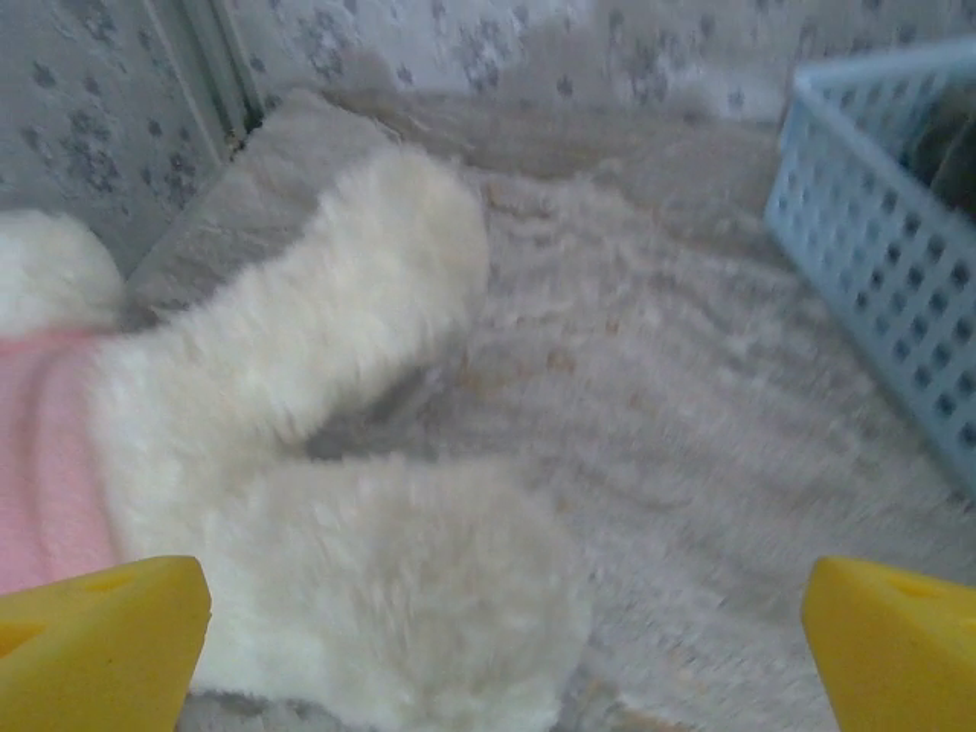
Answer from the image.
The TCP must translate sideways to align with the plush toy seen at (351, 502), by 3.7 cm left.
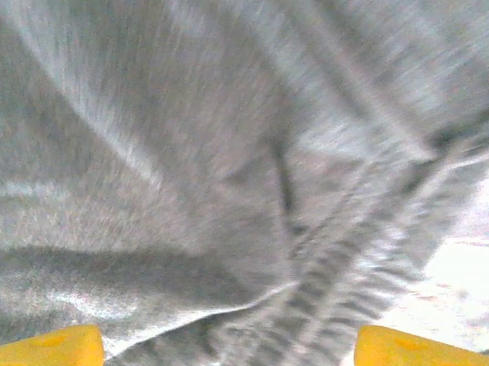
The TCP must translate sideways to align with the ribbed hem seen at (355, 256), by 6.7 cm right.
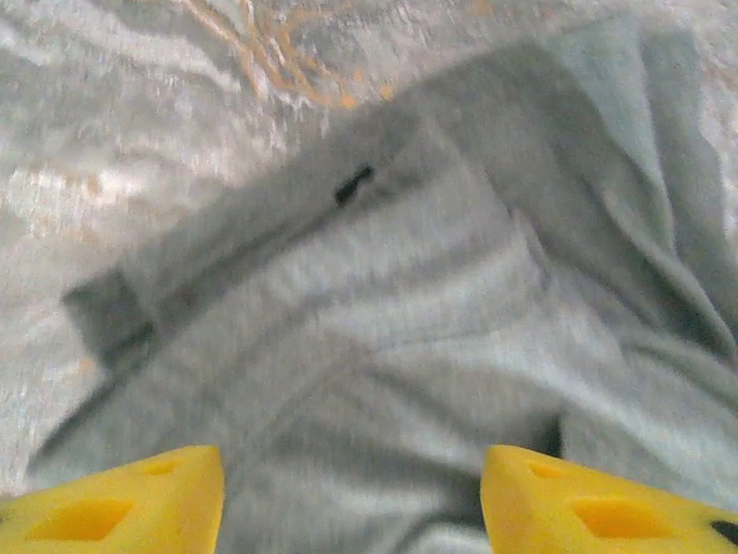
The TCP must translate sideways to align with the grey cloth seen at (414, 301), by 2.2 cm right.
